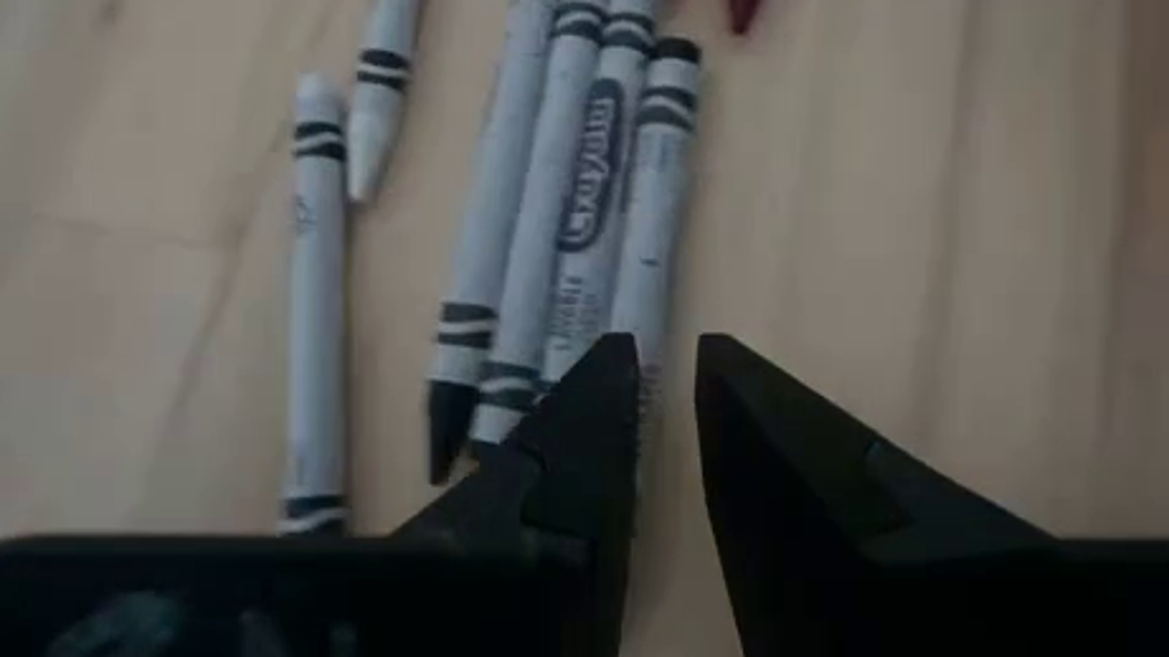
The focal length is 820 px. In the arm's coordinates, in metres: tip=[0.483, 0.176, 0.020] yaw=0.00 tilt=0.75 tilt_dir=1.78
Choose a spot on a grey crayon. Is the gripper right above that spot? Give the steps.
Grey crayon: pixel (384, 100)
Spot straight below the gripper: (693, 392)
Error right in the picture ≈ -0.049 m
Error up in the picture ≈ 0.048 m
Picture right, in the arm's axes = (cos(yaw), sin(yaw)) = (cos(0.00), sin(0.00)) = (1.000, 0.000)
Picture up, in the arm's axes = (-sin(yaw), cos(yaw)) = (0.000, 1.000)
Move = error right · picture right + error up · picture up = -0.049 · (1.000, 0.000) + 0.048 · (0.000, 1.000) = (-0.049, 0.048) m
Goal = tip + move = (0.483, 0.176) + (-0.049, 0.048) = (0.434, 0.224) m
Distance to move = √((-0.049)² + 0.048²) = 0.069 m
Lined up (within 0.02 m)? 0.069 ≥ 0.02, so no
